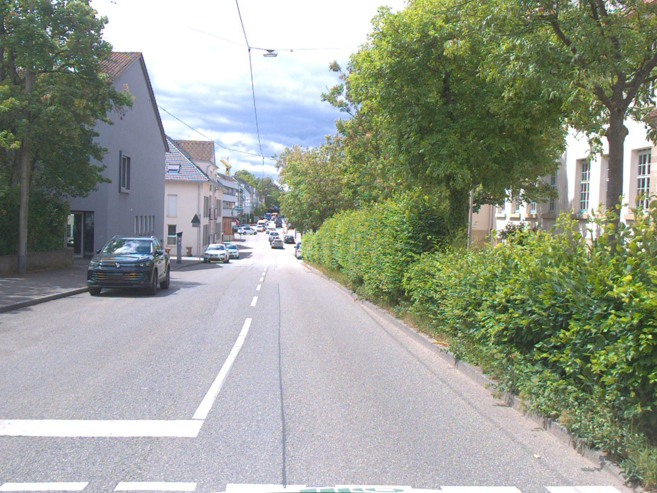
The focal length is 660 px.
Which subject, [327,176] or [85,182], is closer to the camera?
[85,182]

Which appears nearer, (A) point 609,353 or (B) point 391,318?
(A) point 609,353

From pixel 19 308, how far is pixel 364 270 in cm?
863

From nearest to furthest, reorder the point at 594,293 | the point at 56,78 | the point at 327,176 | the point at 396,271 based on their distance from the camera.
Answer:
the point at 594,293 < the point at 396,271 < the point at 56,78 < the point at 327,176

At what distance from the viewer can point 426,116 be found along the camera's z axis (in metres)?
12.1

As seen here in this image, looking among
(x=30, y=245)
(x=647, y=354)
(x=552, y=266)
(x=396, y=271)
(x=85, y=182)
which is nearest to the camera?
(x=647, y=354)

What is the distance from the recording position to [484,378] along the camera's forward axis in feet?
25.4

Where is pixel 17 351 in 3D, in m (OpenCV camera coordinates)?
(-4.19, 1.35, 8.86)

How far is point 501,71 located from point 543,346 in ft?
9.09

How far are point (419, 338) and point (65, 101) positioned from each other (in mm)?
18477

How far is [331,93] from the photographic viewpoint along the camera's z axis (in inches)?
727

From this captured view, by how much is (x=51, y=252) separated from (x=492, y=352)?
964 inches

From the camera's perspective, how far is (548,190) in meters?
28.5

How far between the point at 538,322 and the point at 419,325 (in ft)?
18.4

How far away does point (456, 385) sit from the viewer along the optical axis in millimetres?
7519

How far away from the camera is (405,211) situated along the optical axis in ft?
46.8

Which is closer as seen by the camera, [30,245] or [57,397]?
[57,397]

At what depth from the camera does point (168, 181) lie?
221ft

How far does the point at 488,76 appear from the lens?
7.70 meters

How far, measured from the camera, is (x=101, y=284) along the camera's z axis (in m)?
18.1

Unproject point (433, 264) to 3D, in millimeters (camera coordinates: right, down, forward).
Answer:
(1796, 300, 11400)

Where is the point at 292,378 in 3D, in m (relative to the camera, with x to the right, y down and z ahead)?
(-0.41, 1.43, 7.55)

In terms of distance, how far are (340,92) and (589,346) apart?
45.8ft
